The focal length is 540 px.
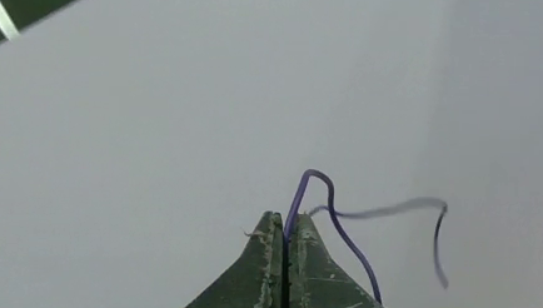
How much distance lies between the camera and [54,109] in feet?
2.29

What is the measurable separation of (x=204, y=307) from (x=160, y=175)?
2.155 ft

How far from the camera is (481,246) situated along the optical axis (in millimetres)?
836

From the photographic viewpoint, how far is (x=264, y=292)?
0.300 feet

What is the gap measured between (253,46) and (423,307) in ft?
1.51

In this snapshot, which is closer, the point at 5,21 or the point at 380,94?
the point at 380,94

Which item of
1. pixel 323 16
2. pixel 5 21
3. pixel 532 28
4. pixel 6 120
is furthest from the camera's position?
pixel 5 21

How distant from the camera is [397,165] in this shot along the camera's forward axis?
2.654ft

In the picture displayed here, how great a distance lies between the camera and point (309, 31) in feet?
2.58

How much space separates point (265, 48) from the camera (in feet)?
2.52

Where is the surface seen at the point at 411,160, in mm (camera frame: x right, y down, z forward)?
(212, 11, 815)

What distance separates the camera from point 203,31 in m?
0.75

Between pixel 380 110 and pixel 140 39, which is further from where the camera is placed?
pixel 380 110

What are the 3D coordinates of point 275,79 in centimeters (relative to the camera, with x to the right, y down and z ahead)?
(0.7, -10.6, 77.0)

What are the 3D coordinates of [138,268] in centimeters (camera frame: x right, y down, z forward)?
(-17.5, 15.1, 71.5)

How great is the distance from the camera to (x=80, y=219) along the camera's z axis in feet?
2.30

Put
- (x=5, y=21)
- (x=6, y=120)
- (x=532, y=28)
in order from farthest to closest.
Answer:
(x=5, y=21), (x=532, y=28), (x=6, y=120)

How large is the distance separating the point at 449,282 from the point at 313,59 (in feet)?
1.30

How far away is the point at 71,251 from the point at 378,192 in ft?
1.42

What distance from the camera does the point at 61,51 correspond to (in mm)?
703

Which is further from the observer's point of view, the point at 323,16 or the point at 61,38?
the point at 323,16

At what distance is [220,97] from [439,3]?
38.0 centimetres

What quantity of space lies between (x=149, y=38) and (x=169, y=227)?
25.5 cm
